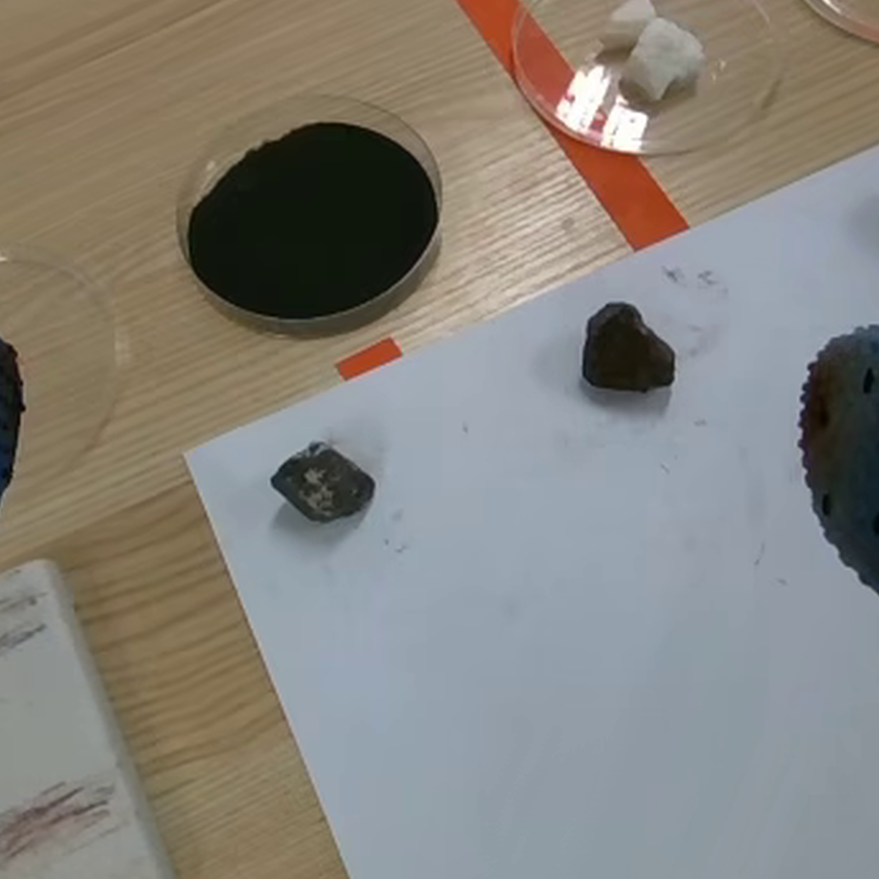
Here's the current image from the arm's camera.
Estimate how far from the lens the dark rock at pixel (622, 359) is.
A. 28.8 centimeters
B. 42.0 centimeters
A. 28.8 centimeters
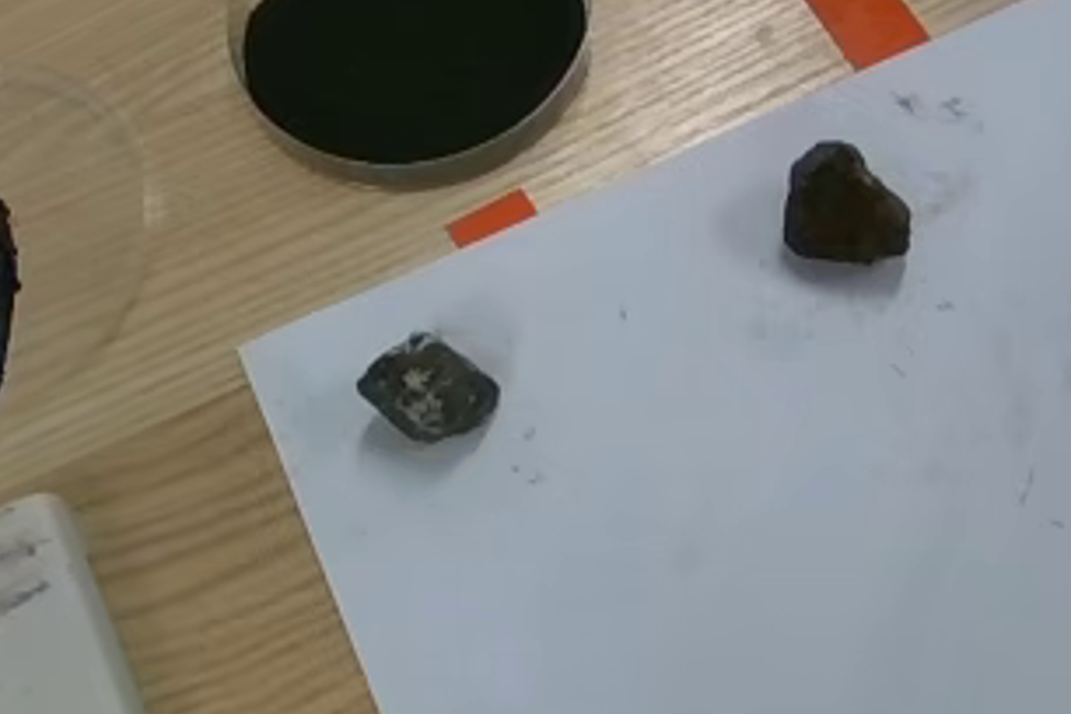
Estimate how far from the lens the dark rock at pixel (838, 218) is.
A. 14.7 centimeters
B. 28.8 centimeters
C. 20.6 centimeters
B. 28.8 centimeters
